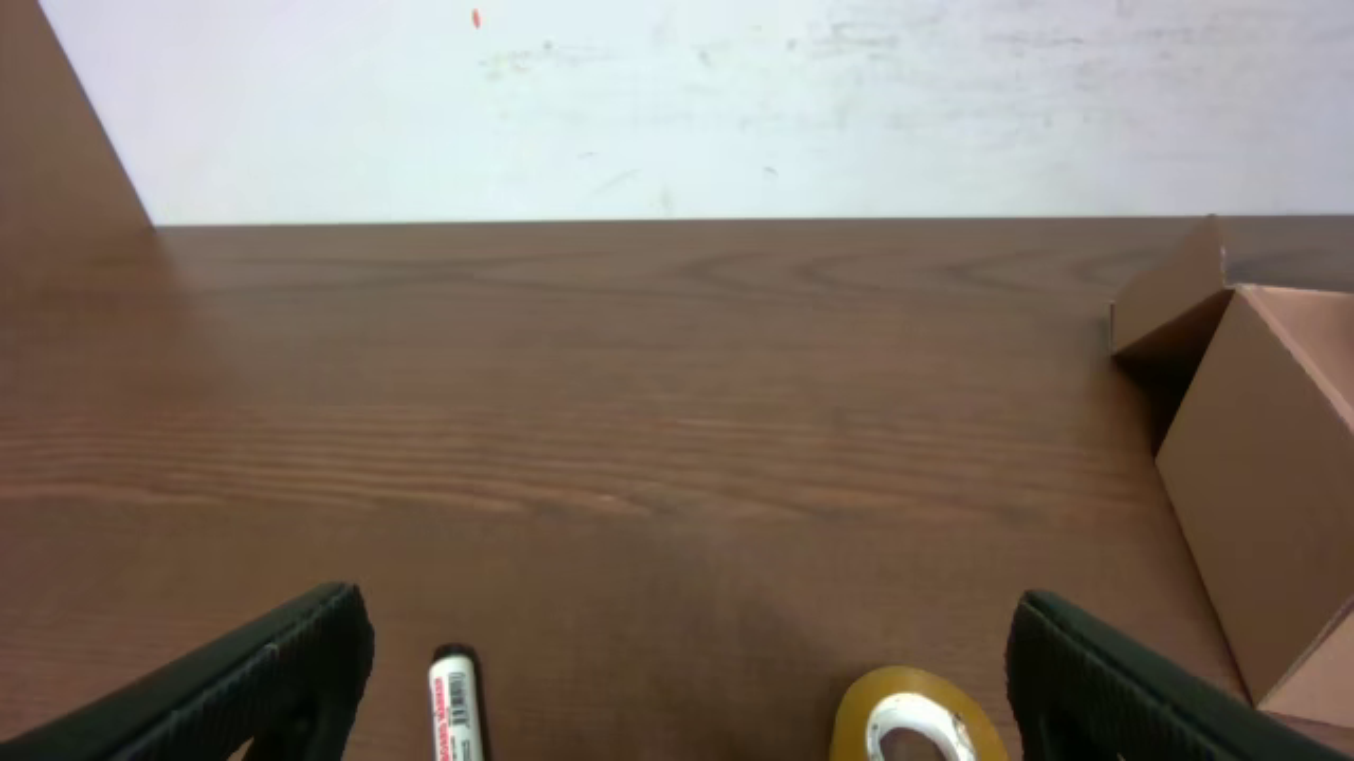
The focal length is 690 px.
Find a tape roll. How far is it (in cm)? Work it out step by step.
Pixel: (900, 698)
Endpoints: (838, 713), (984, 713)
Size in pixels = 984 − 838 = 146 px
True size ≈ 4.8 cm
Distance from the camera = focal length × true size ÷ size in pixels = 690 × 4.8 ÷ 146 = 22.7 cm
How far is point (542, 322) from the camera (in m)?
0.48
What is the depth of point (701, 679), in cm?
26.0
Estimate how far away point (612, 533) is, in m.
0.32
